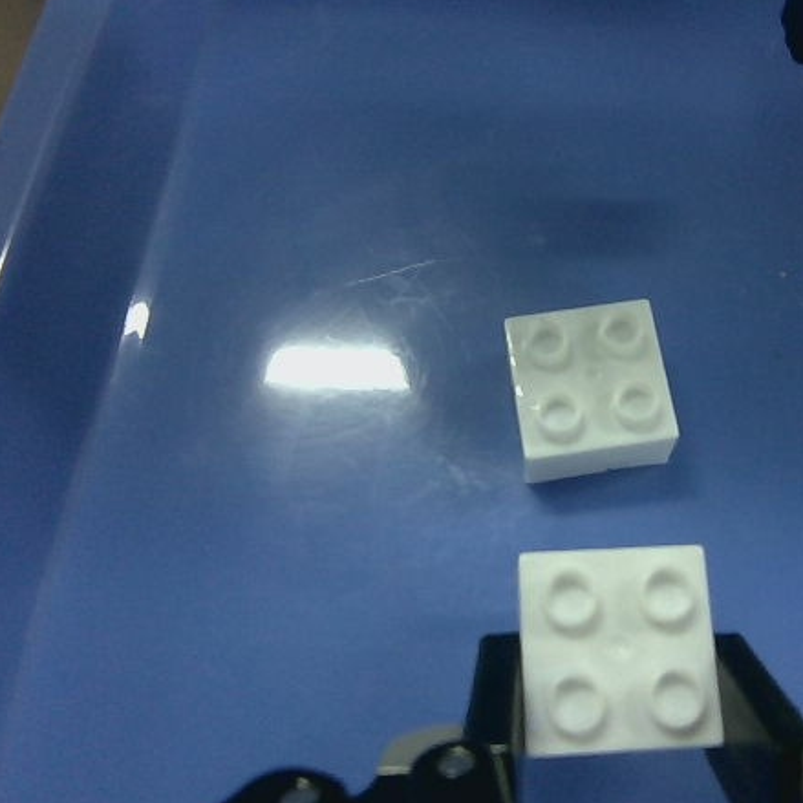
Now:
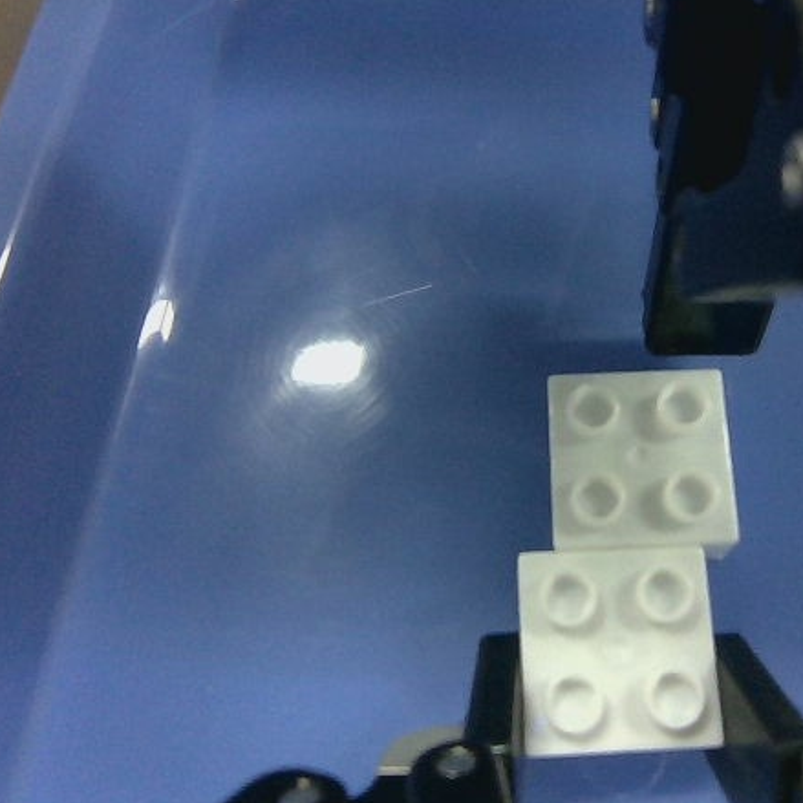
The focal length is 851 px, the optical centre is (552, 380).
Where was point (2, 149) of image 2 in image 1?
[24, 90]
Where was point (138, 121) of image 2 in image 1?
[142, 73]
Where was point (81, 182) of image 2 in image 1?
[93, 122]
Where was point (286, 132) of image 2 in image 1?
[275, 89]
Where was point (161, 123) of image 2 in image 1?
[163, 76]
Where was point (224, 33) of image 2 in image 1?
[218, 0]
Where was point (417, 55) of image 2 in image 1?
[395, 24]
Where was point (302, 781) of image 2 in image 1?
on the gripper
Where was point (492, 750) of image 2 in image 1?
on the gripper
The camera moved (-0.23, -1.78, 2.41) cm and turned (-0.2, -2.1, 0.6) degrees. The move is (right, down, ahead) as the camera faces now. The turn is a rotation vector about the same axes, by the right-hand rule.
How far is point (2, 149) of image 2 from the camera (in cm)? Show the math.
In image 1: (24, 90)
Lens distortion: small
With the camera's turn undone = (24, 90) rotated by (0.2, 2.1, -0.6) degrees = (63, 98)
Shift in x = 63 - 2 = 61 px
Pixels from centre = 63 - 552 = -489 px
Depth = (focal length · move right - pixels from centre · move ahead) / shift = (851 · (-0.23) - (-489) · 2.41) / 61 = (-195.73 - (-1178.49)) / 61 = 982.76 / 61 = 16.1 cm
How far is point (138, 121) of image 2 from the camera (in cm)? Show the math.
In image 1: (142, 73)
Lens distortion: small
With the camera's turn undone = (142, 73) rotated by (0.2, 2.1, -0.6) degrees = (176, 79)
Shift in y = 79 - 121 = -42 px
Pixels from centre = 79 - 380 = -301 px
Depth = (focal length · move down - pixels from centre · move ahead) / shift = (851 · (-1.78) - (-301) · 2.41) / (-42) = (-1514.78 - (-725.41)) / (-42) = -789.37 / (-42) = 18.8 cm
